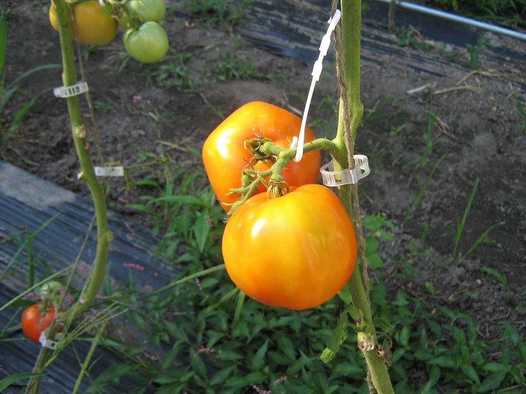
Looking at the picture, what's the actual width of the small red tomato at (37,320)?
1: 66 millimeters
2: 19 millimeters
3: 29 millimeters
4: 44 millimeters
4
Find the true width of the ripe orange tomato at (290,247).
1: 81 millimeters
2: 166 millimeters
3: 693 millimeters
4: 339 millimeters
1
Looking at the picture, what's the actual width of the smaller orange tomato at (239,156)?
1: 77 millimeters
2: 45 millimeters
1
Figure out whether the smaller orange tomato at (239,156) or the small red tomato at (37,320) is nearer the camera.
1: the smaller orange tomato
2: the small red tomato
1
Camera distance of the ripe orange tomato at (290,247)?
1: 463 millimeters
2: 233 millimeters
1
